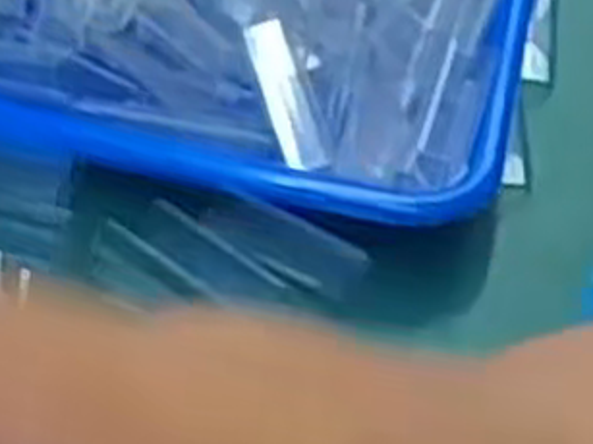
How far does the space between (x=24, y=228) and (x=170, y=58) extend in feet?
0.271

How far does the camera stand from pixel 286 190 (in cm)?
49.5

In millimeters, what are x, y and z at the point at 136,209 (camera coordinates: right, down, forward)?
(-52, -4, 497)

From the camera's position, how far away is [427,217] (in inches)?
19.29

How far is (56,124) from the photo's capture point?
51.2 centimetres

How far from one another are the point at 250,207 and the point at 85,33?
96 mm

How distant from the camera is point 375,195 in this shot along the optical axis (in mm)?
492

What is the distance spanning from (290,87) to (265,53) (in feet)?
0.053

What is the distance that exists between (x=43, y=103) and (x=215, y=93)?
0.060 m

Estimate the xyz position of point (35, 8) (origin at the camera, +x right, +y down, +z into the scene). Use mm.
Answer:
(-95, -78, 558)

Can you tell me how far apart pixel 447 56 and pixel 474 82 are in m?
0.015

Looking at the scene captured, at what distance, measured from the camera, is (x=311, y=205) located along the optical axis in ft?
1.623

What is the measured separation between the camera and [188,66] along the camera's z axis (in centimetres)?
53.4

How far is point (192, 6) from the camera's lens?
0.550 metres

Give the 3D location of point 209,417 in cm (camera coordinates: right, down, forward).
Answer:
(-0.9, 2.1, 16.5)

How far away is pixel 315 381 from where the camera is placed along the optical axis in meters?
0.179

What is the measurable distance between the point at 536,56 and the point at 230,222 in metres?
0.148

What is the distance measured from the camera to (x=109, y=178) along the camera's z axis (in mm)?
514
